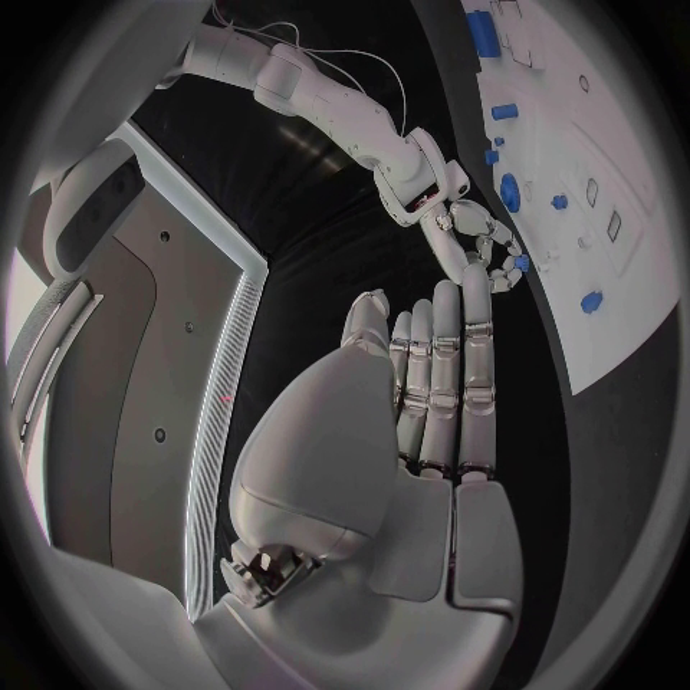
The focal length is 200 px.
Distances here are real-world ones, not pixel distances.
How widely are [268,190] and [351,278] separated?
0.89m

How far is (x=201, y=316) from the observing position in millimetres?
1189

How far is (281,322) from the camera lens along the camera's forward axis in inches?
47.40

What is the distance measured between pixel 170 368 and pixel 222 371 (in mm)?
372

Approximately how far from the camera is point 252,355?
4.254 ft

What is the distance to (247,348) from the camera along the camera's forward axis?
1371mm

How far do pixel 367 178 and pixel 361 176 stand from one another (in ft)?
0.12

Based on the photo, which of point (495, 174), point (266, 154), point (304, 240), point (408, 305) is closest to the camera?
point (495, 174)

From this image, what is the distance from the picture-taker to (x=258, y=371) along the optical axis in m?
1.20

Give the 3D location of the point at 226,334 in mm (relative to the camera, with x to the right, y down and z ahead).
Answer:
(-897, -75, 1296)

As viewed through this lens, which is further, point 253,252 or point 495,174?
point 253,252

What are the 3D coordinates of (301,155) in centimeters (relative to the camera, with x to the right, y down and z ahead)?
(-28.7, -93.7, 97.5)

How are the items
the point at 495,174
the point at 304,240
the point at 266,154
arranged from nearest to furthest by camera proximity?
the point at 495,174, the point at 266,154, the point at 304,240

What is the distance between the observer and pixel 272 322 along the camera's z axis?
1.27 meters

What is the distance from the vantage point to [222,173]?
1.08m

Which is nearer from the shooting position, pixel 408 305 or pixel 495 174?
pixel 495 174

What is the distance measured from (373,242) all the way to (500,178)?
74.6cm

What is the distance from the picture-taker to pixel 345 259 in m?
1.04

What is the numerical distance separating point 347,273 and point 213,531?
1648mm

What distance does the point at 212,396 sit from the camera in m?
1.17

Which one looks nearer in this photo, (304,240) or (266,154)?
(266,154)

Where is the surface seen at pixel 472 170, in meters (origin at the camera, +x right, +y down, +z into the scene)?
(0.339, -0.386, 0.392)

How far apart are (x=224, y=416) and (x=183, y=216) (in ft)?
4.20
